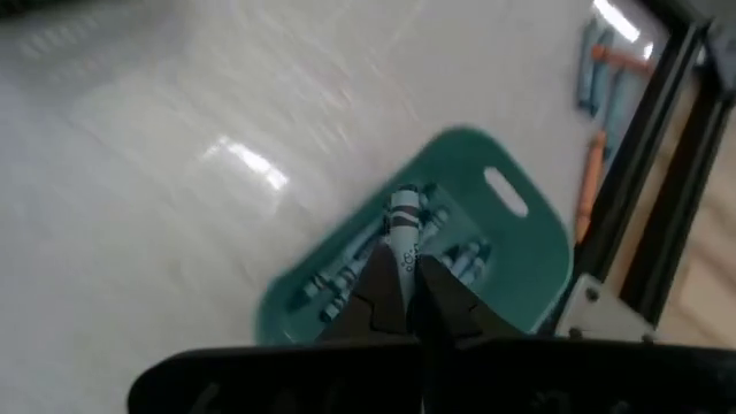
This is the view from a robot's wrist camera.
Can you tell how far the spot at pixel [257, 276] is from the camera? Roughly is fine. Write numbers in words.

Eight inches

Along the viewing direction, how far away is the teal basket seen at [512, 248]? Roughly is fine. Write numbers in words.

Nine inches

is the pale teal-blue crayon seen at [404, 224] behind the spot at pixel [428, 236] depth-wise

No

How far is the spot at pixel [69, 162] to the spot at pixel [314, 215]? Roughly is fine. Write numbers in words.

Five inches

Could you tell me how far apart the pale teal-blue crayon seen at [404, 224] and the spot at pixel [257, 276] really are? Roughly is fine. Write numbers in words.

Five inches

